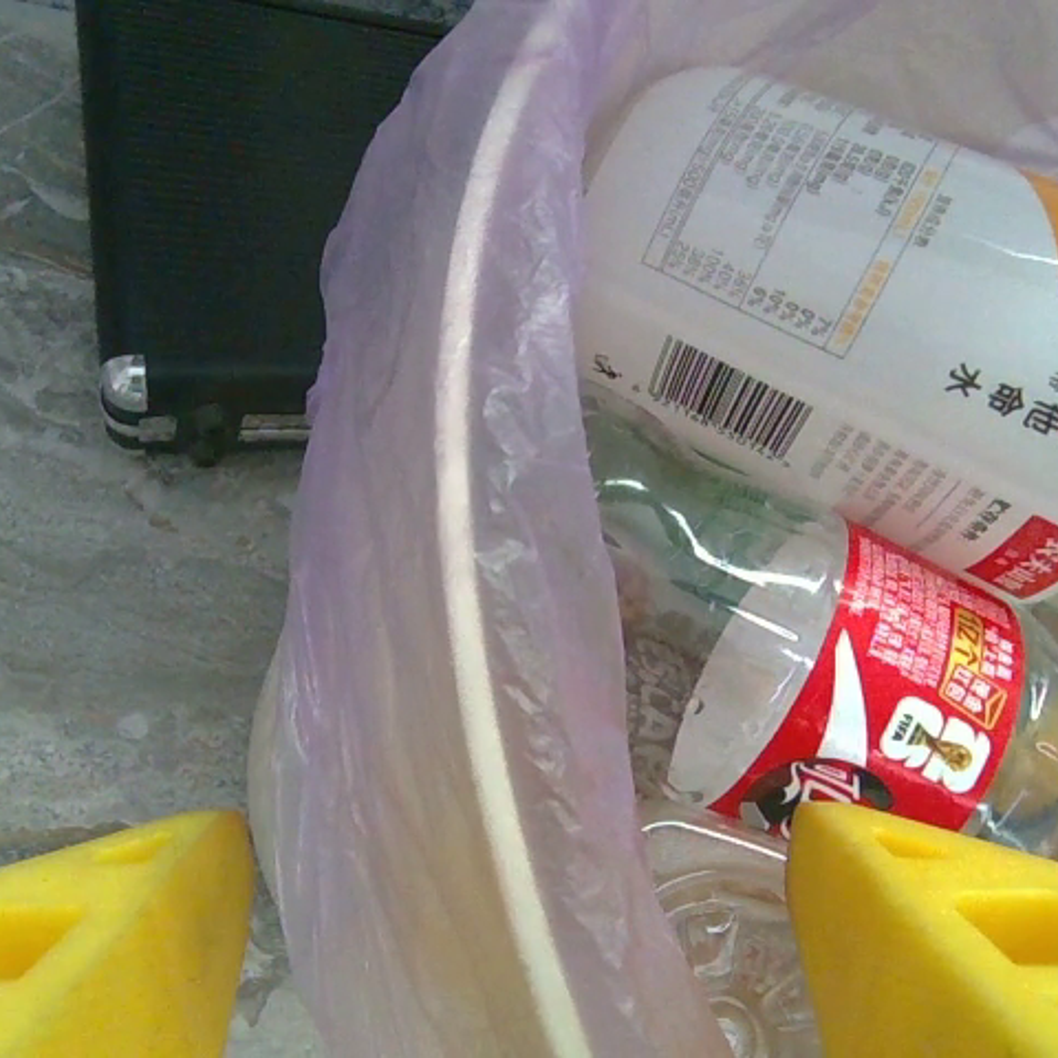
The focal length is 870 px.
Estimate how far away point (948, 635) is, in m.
0.131
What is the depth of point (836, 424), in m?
0.137
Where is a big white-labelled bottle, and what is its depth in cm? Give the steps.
Location: (929, 340)
Edge pixels: (853, 519), (989, 158)
Apparent size = sqrt((989 - 853)^2 + (519 - 158)^2) = 386 px
Real size: about 6.0 cm
Depth = focal length * real size / apparent size = 870 * 6.0 / 386 = 13.5 cm
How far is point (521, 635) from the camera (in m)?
0.071
